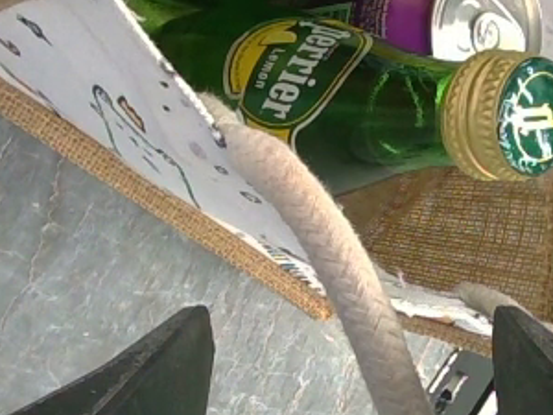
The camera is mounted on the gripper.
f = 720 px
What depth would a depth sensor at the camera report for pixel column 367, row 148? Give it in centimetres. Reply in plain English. Pixel column 367, row 148 sits about 17.2 cm away.
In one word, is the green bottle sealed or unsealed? Sealed
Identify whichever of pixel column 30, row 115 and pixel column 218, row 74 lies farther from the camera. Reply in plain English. It's pixel column 30, row 115.
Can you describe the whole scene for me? A burlap bag with a thick rope handle and a printed white side lies on a grey, marble-patterned surface. Inside it are a green Perrier lemon bottle and a purple can. Two dark gripper fingers show at the lower edges of the photo.
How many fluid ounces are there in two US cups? Two US cups hold 16 US fluid ounces.
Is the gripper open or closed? It is open.
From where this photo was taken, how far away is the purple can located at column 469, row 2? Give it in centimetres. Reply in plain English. The depth is 22.9 cm.
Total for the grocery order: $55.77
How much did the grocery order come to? $55.77
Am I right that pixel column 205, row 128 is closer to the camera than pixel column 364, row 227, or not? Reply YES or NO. YES
